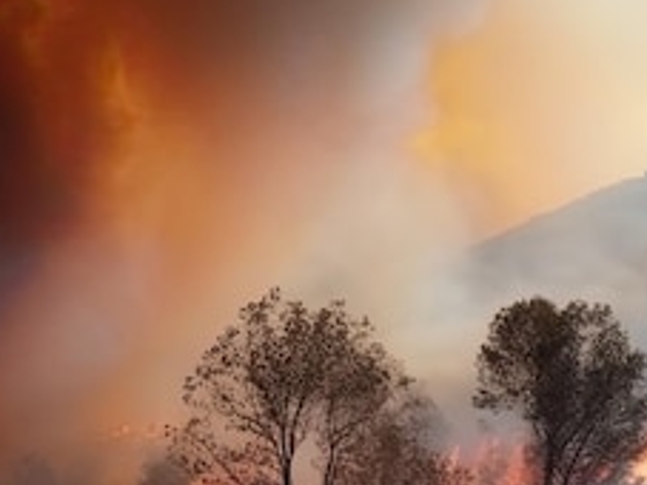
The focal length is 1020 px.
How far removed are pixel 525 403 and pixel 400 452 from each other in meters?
7.34

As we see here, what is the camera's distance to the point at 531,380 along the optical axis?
5216 centimetres

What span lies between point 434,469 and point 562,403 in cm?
731

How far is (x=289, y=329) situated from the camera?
30194mm

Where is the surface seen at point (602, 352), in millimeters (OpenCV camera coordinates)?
(12829, 5391, 51502)

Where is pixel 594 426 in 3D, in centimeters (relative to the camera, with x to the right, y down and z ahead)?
(1257, 897, 5165)

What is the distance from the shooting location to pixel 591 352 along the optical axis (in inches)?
2048

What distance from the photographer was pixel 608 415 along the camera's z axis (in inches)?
2038

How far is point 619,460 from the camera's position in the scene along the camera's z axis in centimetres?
5282

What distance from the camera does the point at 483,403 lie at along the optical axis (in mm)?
53774

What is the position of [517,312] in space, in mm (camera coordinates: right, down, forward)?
(9191, 3614, 52809)

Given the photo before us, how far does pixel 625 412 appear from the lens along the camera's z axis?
52.4 meters

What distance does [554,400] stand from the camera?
51.7 m

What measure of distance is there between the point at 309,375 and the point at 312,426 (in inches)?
60.7

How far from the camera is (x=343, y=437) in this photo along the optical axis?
101 feet
